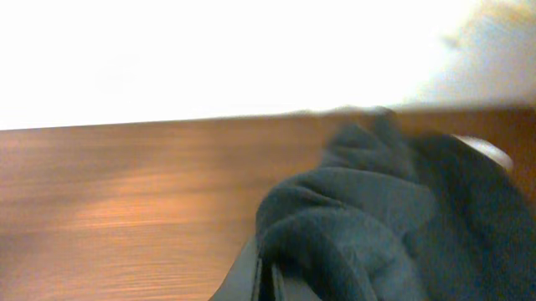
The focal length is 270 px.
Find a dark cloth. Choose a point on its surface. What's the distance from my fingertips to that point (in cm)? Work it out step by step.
Where the fingertips would meet: at (265, 249), depth ≈ 9.5 cm
Dark cloth: at (400, 225), depth ≈ 29.6 cm
Ahead = object depth − fingertip depth = 29.6 − 9.5 = 20.1 cm
Right of the fingertips ≈ 14.8 cm
Down from the fingertips ≈ 4.8 cm
Straight-line distance = √(ahead² + right² + down²) = √(20.1² + 14.8² + 4.8²) = 25.4 cm
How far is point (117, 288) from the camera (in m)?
0.303
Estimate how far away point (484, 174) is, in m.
0.319
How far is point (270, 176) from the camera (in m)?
0.365
